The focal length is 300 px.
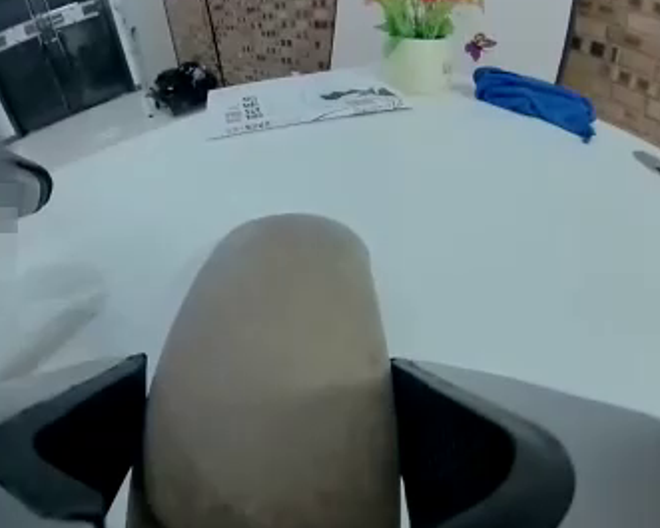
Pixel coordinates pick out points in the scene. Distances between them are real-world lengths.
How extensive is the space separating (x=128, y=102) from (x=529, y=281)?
455.9 cm

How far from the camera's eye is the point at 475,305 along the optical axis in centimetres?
18.2

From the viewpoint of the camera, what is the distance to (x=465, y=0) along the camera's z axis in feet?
1.00

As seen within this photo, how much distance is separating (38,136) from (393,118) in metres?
4.72

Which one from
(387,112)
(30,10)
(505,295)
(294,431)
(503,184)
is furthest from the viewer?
(30,10)

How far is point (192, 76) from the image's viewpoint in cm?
241.5

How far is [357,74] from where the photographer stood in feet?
1.43

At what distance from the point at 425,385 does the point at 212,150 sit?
30.8cm

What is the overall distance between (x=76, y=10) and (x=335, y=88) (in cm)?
479.2

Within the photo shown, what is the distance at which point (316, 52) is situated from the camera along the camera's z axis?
150.3 centimetres

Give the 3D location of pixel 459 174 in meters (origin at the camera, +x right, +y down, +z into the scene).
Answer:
(0.121, -0.079, 0.266)

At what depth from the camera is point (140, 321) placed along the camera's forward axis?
0.559 ft

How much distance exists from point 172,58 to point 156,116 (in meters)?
0.96

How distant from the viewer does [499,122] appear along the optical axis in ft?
1.09

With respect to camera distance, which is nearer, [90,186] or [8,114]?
[90,186]

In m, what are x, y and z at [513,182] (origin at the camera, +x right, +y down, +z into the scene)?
(0.170, -0.069, 0.258)

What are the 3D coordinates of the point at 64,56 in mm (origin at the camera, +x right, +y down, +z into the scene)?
(-3476, -2766, 2440)

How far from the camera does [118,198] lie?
251 mm

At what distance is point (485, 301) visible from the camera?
18.3 centimetres

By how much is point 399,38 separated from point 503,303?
1.217 ft

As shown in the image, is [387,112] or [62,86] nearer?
[387,112]

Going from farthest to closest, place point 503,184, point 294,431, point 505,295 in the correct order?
point 503,184
point 505,295
point 294,431

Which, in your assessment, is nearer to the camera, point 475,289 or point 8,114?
point 475,289
